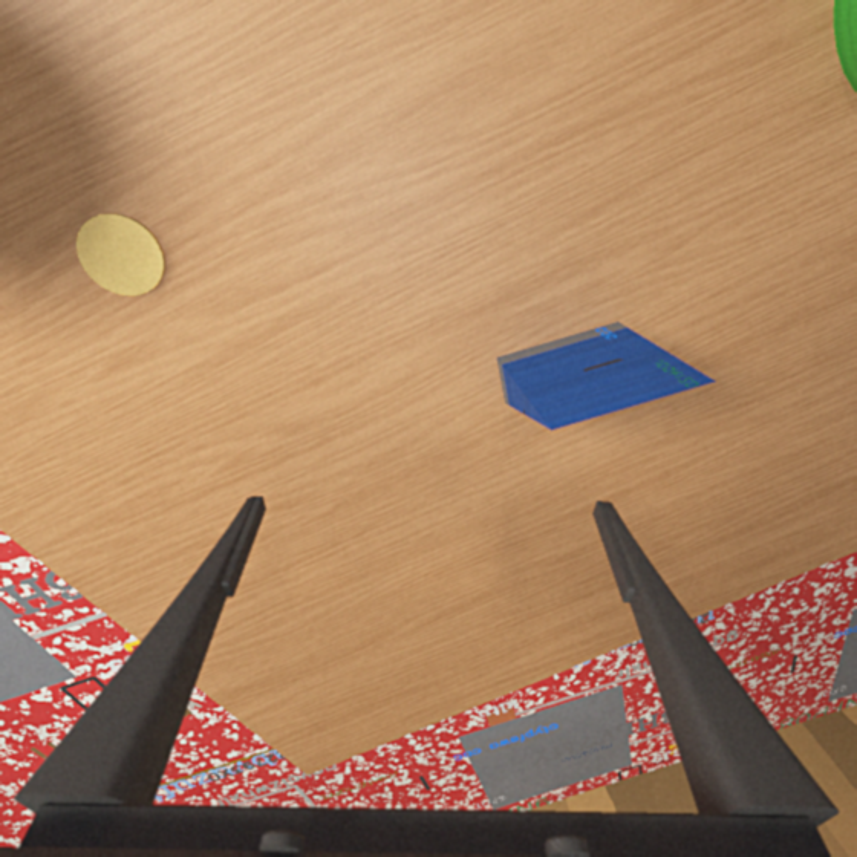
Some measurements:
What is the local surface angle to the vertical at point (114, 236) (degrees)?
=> 90
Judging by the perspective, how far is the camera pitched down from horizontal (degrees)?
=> 59
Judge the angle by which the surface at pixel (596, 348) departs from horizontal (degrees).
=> 90
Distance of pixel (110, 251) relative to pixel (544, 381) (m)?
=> 0.146
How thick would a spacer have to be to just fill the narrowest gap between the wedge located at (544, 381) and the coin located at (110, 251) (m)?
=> 0.121
